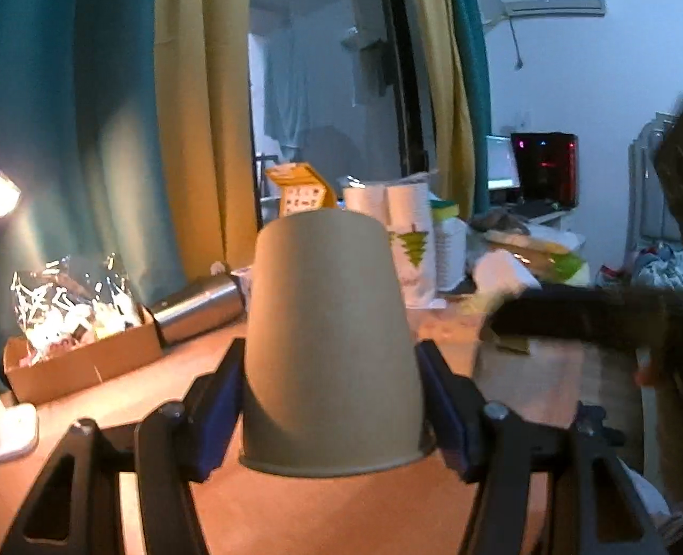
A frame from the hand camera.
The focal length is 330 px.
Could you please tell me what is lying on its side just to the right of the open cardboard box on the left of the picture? It is a shiny metallic cylinder that looks like a bottle or flask.
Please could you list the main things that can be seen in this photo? There are a black gripper, a brown paper cup, stacks of white cups, a cardboard box, a clear bag of small white items, a metallic cylinder, an orange and white package, a tabletop, curtains, a window, a screen and a dark computer case.
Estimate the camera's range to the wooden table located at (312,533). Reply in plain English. I'd say 19.2 cm.
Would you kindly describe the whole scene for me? A black two-fingered gripper holds an upside-down brown paper cup over a light brown tabletop in a room. Behind it are a cardboard box with a clear bag of small white items, a metallic cylinder, and stacks of white paper cups in plastic wrapping. Teal and yellow curtains hang by a window, and a screen and a dark computer case with red lights are in the background.
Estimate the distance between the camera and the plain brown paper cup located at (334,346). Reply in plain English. About 8.7 cm from the camera.
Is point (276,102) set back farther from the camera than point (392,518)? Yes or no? yes
